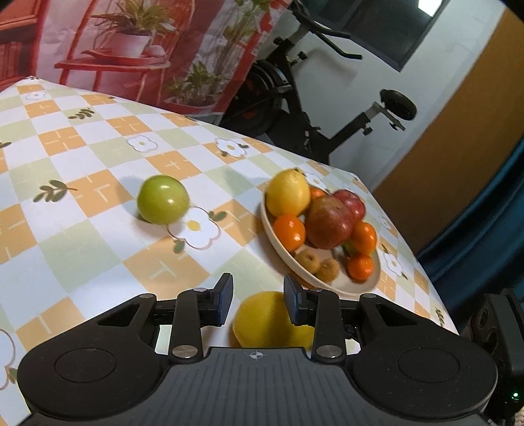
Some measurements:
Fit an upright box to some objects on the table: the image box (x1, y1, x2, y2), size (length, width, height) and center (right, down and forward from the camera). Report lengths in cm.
green fruit: [137, 175, 190, 225], [4.5, 2.8, 4.2], [-8.9, -0.5, 20.5] cm

